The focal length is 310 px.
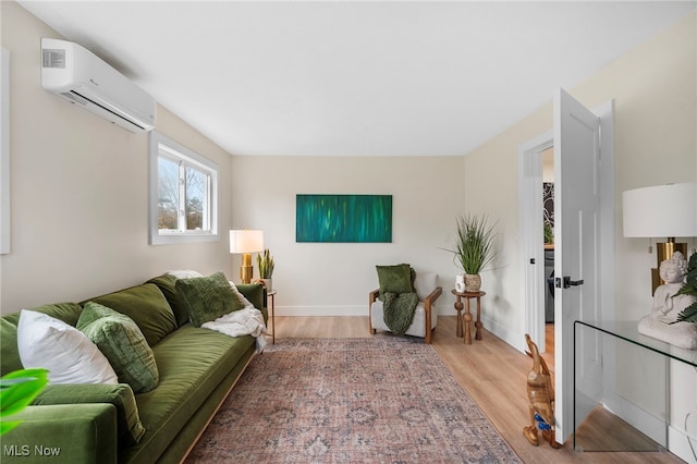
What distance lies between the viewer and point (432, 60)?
81.5 inches

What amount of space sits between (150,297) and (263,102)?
1.86m

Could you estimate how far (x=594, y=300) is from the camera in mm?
2080

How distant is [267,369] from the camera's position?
2.79 meters

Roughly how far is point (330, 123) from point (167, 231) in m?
2.01

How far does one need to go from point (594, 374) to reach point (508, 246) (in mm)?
1650

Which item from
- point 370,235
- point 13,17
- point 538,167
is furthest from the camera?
point 370,235

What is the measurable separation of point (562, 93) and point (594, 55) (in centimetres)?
62

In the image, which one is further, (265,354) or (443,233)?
(443,233)

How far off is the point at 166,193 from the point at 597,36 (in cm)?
369

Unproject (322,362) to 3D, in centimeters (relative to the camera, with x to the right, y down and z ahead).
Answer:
(-25, 126, 296)

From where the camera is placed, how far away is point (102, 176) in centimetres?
219

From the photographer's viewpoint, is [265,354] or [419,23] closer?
[419,23]

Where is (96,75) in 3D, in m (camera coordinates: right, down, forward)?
(-1.51, -0.94, 1.84)

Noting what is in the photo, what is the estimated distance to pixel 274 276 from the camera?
4.55m

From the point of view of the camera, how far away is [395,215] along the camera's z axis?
4586 millimetres

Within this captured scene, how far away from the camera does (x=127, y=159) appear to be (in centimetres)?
246

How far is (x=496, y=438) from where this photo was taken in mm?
1864

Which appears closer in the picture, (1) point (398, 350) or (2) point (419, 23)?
(2) point (419, 23)

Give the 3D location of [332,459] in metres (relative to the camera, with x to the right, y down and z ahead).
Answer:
(-0.09, 1.26, 1.70)

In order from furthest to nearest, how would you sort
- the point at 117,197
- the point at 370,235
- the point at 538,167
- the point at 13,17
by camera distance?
1. the point at 370,235
2. the point at 538,167
3. the point at 117,197
4. the point at 13,17

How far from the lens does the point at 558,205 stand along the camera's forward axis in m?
1.78

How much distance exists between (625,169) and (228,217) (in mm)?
4327
